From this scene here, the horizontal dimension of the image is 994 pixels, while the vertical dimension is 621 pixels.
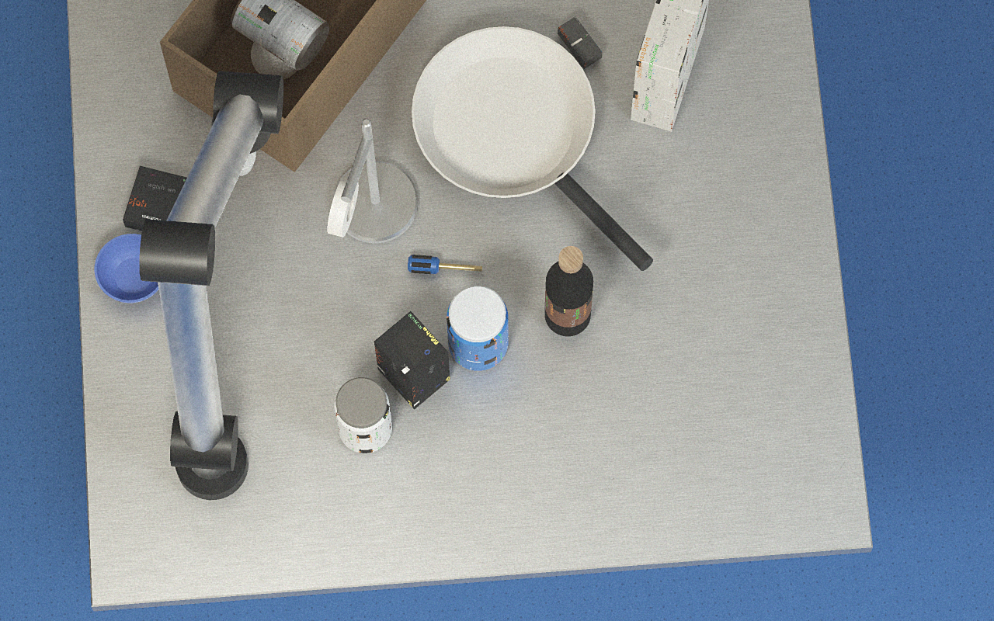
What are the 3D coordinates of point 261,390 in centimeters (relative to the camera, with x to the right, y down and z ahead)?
(-30.3, 10.2, 416.6)

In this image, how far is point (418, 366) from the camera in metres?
4.045

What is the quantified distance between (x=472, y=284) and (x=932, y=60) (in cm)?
129.2

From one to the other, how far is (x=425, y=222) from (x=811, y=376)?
1.779 ft

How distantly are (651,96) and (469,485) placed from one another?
21.80 inches

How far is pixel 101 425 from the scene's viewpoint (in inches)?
163.46

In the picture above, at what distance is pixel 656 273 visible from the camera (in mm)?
4212

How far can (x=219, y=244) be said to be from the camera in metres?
4.226

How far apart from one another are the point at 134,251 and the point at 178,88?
22.8 cm

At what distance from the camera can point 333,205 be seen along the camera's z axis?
157.27 inches

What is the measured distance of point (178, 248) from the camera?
358.8 cm

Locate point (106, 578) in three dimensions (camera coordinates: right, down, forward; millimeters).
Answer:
(-493, 339, 4091)

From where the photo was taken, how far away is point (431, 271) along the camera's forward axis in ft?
13.765

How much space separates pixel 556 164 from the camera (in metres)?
4.254
